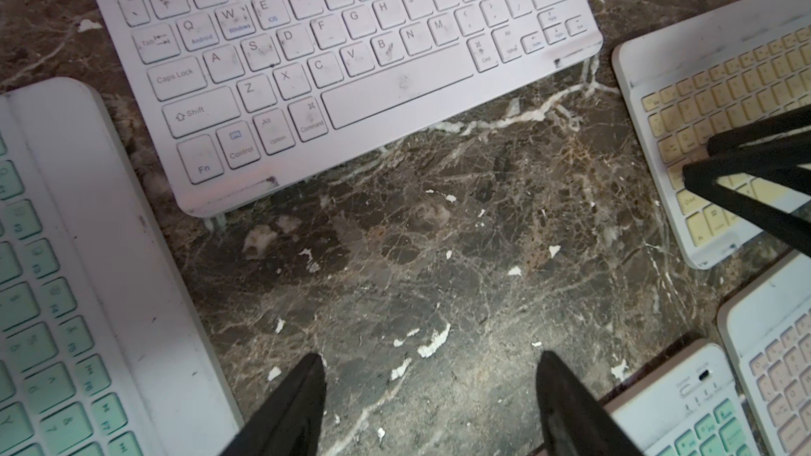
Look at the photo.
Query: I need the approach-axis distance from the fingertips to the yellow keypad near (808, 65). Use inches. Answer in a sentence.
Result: Ignoring sideways offset, the yellow keypad near (808, 65) is ahead of the fingertips along the gripper's axis by 8.5 inches.
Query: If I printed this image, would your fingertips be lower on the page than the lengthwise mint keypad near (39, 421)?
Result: No.
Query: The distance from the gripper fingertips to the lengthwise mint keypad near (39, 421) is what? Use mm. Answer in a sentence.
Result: Measured from the fingertips, the lengthwise mint keypad near (39, 421) is 164 millimeters away.
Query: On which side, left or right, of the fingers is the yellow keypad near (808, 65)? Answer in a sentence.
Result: In this image, the yellow keypad near (808, 65) sits on the gripper's right.
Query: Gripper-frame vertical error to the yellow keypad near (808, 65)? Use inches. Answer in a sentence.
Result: In the gripper's frame, the vertical correction needed to align with the yellow keypad near (808, 65) is 1.6 inches up.
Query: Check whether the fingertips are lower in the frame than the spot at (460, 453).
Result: No.
